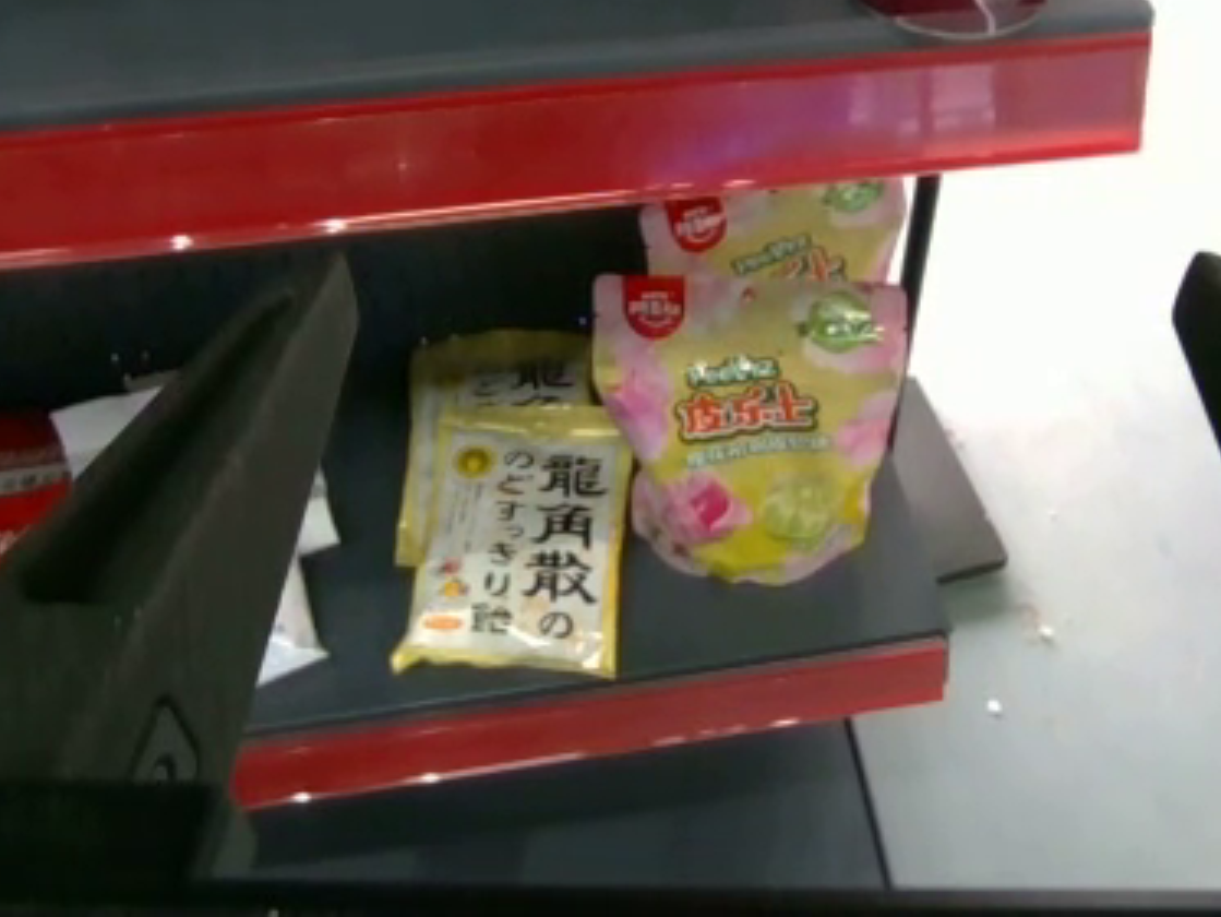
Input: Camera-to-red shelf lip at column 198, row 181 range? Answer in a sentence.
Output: The range from the camera to the red shelf lip at column 198, row 181 is 33.3 centimeters.
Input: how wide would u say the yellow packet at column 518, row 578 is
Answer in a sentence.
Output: Edge to edge, the yellow packet at column 518, row 578 spans 12.1 centimeters.
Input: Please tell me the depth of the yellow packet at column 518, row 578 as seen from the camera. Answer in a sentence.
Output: In this image, the depth of the yellow packet at column 518, row 578 is roughly 68.2 centimeters.
